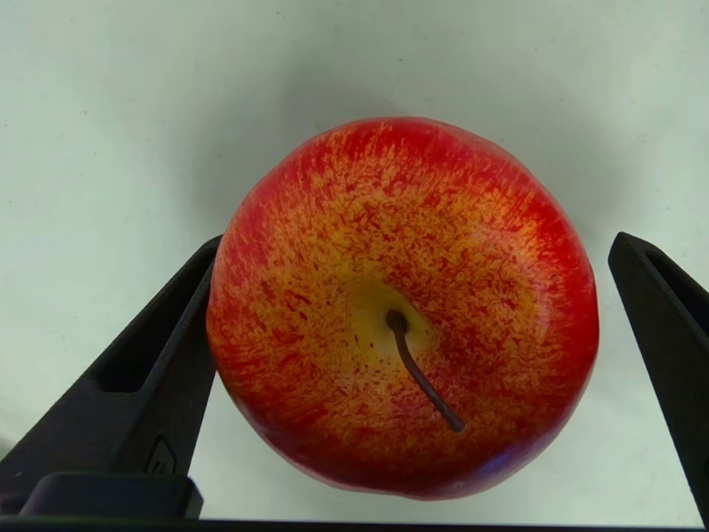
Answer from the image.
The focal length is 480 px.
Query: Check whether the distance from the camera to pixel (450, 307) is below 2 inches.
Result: No.
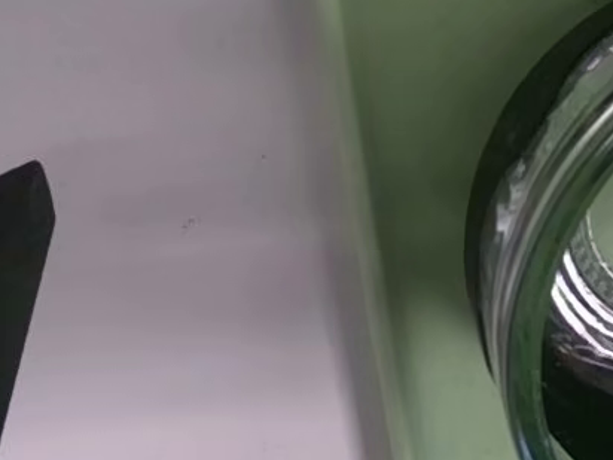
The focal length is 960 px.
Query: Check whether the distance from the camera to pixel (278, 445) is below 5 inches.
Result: No.
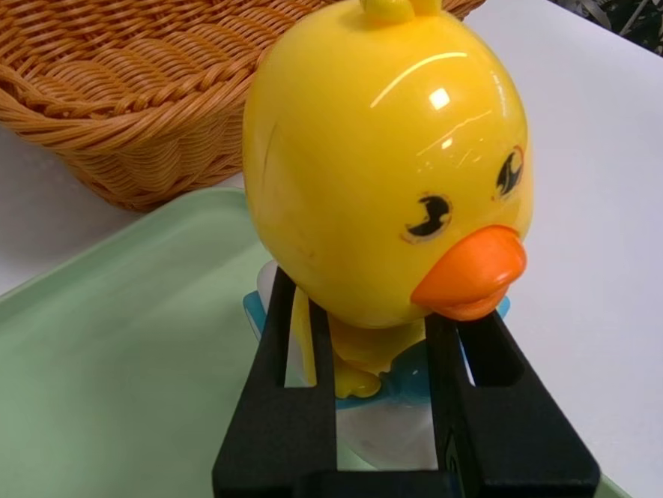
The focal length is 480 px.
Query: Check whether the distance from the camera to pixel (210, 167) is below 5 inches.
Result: No.
